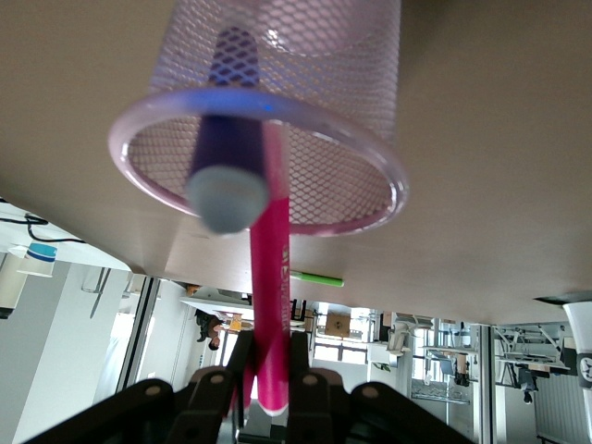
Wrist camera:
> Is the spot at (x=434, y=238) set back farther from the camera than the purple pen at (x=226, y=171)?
yes
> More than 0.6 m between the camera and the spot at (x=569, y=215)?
no
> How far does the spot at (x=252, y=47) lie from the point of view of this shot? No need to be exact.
approx. 9 cm
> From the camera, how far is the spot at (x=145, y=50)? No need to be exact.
approx. 20 cm
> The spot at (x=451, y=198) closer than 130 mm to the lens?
no
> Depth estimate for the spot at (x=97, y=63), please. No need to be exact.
approx. 21 cm
